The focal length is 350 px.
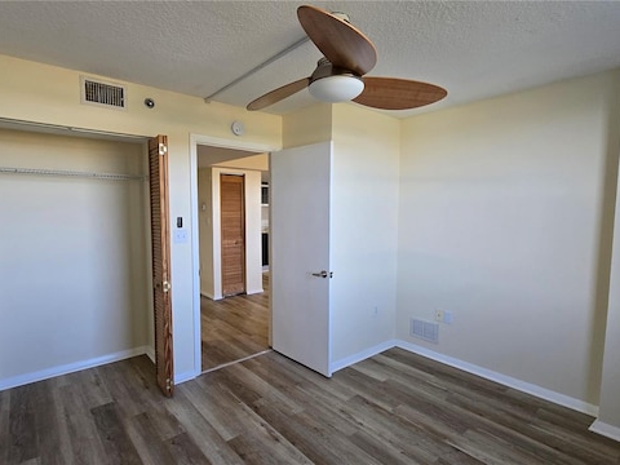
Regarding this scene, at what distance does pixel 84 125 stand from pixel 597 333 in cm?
400

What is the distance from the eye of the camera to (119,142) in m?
3.31

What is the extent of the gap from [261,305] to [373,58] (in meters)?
4.54

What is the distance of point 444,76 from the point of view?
8.40 ft

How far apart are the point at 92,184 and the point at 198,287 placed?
4.55 ft

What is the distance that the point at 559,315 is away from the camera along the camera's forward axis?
276 cm

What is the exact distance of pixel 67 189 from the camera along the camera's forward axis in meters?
3.13

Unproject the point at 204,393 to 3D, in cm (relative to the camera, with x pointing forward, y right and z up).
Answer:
(291, -87, -133)

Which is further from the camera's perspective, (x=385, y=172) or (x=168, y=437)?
(x=385, y=172)

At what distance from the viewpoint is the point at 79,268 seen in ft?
10.7

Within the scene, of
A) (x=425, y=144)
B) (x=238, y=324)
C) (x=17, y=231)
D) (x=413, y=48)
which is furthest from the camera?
(x=238, y=324)

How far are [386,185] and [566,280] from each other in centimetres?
171

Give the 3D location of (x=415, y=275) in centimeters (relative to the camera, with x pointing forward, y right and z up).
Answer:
(368, 109, -45)

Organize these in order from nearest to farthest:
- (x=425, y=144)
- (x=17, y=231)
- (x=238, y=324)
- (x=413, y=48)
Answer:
(x=413, y=48) → (x=17, y=231) → (x=425, y=144) → (x=238, y=324)

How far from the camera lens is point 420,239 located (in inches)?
143

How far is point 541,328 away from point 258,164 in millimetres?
4288

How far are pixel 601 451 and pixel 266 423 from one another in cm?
216

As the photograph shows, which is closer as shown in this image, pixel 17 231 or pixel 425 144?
pixel 17 231

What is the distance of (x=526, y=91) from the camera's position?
2837 mm

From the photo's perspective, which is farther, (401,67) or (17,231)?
(17,231)

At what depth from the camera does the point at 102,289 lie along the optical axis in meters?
3.40

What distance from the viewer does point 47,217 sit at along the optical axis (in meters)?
3.05

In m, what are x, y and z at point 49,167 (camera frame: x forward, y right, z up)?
(3.01, -2.25, 0.56)
